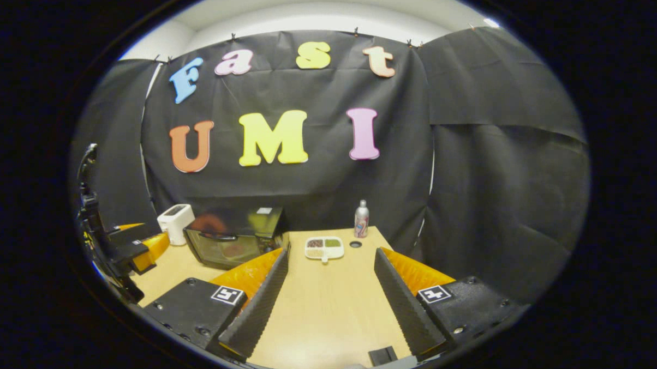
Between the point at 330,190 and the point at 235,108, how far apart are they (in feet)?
2.348

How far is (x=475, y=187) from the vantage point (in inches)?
23.00

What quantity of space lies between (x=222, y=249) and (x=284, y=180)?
0.486 meters

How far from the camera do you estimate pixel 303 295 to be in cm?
42.2

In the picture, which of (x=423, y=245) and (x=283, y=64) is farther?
(x=423, y=245)

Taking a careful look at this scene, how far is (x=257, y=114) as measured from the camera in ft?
2.557

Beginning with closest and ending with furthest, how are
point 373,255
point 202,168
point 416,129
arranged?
1. point 373,255
2. point 202,168
3. point 416,129

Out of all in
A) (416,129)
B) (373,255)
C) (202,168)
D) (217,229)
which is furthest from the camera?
(416,129)

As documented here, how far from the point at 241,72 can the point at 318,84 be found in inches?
18.62

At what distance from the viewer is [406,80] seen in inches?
31.34

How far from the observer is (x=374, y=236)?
29.65 inches

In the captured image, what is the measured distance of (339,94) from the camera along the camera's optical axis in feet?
2.627

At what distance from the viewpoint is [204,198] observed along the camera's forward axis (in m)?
0.714

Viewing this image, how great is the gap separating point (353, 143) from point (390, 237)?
0.665m

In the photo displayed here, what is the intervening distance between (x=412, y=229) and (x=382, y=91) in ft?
3.148

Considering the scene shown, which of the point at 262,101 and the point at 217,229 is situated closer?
the point at 217,229

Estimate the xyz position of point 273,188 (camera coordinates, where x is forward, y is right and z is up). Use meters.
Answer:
(0.843, -0.274, -0.022)

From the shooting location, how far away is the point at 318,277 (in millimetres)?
507

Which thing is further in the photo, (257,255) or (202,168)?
(202,168)

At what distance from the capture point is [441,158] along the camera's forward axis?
80.4cm

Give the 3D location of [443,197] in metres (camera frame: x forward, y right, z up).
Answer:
(0.809, 0.634, -0.078)

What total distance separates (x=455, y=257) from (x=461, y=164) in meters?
0.553

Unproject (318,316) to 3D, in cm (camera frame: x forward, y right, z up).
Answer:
(33.7, -2.5, -40.2)
